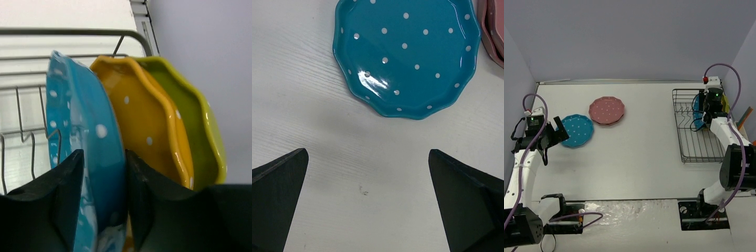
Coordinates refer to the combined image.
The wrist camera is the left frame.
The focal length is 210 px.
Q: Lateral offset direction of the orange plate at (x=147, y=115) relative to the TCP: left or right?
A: right
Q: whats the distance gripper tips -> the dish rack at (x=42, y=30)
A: 14.2 cm
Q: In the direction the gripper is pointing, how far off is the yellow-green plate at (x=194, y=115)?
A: 1.9 cm
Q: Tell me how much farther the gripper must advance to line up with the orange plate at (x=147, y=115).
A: 1.8 cm
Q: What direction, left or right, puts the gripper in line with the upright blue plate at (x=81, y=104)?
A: left
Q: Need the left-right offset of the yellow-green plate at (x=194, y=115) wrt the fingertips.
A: 6.4 cm to the right
